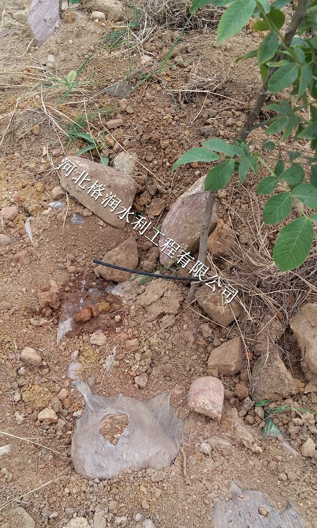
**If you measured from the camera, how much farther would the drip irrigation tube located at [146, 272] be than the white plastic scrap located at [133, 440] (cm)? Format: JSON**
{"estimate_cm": 19.1}

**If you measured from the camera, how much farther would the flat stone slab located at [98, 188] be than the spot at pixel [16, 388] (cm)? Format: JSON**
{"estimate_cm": 22.5}

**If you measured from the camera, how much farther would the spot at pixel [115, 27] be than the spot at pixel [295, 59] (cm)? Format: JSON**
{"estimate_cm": 84.1}

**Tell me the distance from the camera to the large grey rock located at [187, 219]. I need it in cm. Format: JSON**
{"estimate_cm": 114.0}

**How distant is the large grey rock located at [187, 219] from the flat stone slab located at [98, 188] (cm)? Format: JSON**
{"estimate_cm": 21.2}

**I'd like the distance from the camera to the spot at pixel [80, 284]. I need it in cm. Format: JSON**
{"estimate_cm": 116.6}

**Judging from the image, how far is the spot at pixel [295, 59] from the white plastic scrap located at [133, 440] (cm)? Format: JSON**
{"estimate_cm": 61.1}

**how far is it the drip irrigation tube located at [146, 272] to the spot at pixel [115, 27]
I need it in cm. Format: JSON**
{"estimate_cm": 76.2}

